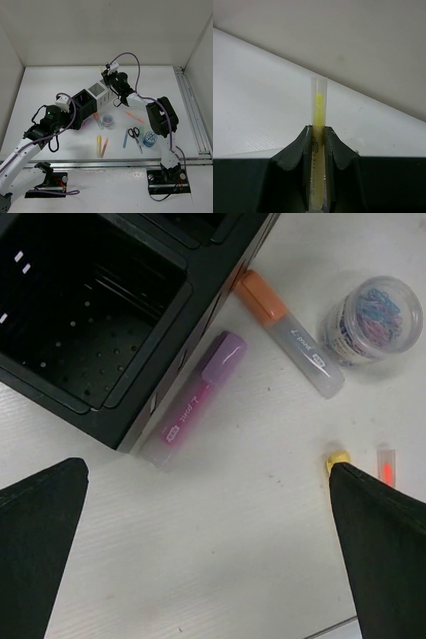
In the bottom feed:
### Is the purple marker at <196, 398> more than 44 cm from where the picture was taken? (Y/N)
N

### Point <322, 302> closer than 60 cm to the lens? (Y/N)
Y

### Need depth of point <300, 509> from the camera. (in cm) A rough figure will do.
32 cm

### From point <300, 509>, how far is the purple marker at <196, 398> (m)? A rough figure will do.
0.12 m

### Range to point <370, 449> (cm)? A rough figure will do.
33 cm

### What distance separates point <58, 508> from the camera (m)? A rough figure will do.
0.13 m

